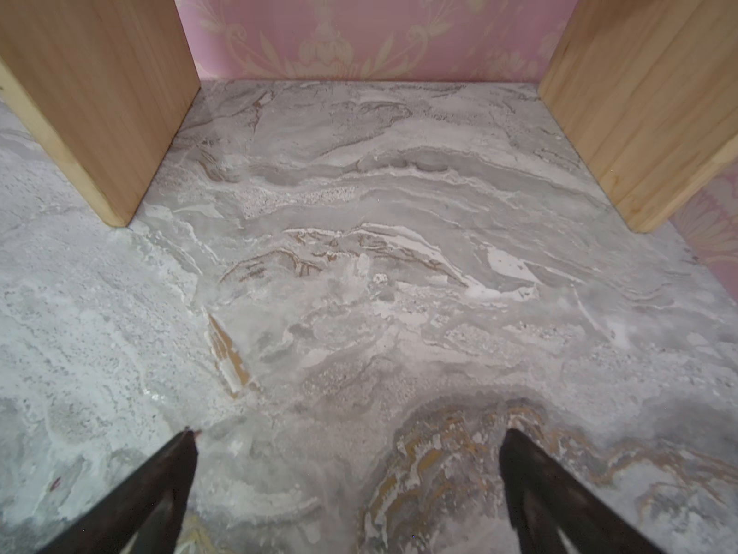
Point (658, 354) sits 20 cm from the camera.
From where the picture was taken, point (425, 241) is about 23 cm away.
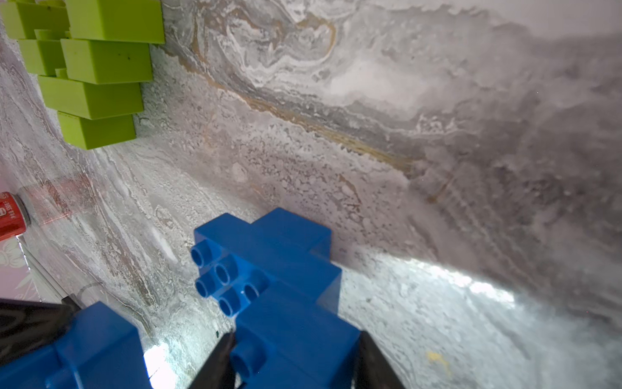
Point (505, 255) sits 10 cm from the camera.
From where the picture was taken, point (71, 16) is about 13 cm away.
